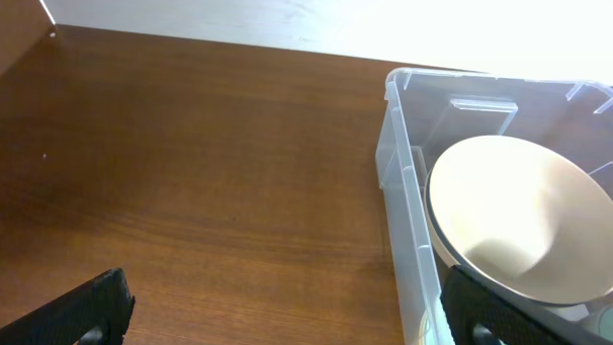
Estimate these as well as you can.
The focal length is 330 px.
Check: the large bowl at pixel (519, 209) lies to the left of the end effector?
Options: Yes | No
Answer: No
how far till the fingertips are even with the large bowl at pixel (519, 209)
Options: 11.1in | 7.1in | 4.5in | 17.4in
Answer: 11.1in
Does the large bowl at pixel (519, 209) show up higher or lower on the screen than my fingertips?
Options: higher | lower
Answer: higher
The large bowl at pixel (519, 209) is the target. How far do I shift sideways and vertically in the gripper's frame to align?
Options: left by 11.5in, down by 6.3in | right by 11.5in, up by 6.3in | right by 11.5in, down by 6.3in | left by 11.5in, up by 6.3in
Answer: right by 11.5in, down by 6.3in
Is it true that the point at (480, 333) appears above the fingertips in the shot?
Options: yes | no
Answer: no
